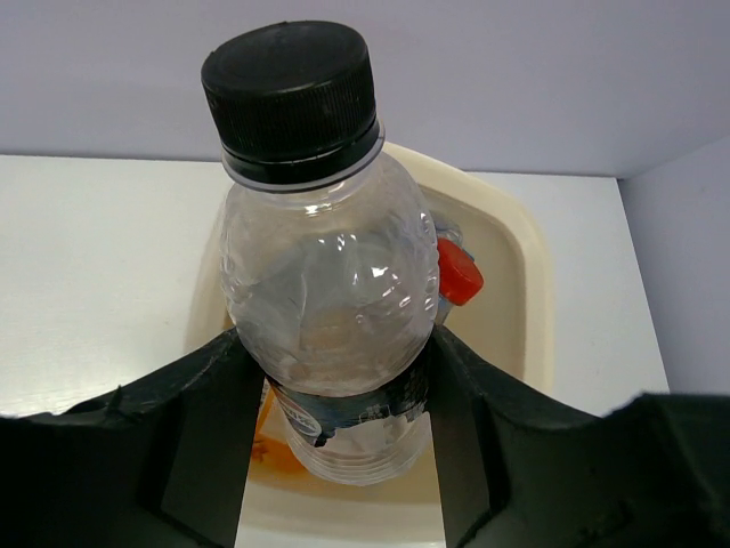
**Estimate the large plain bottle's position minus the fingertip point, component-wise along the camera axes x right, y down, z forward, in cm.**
(-0.1, -2.1, -5.5)

